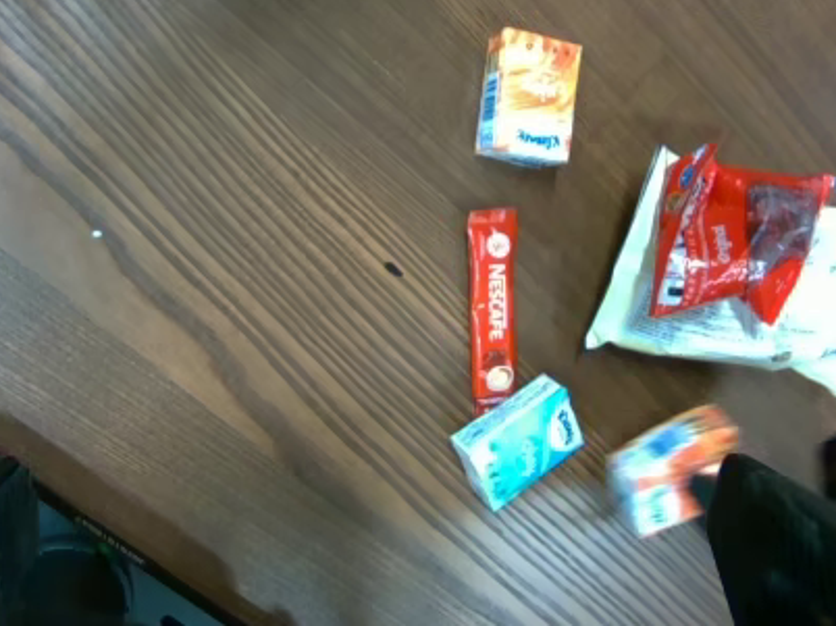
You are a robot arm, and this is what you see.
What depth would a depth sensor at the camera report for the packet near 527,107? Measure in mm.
The packet near 527,107 sits about 397 mm away.
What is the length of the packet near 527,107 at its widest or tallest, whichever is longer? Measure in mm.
77 mm, roughly.
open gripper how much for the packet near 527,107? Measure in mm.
Approximately 54 mm.
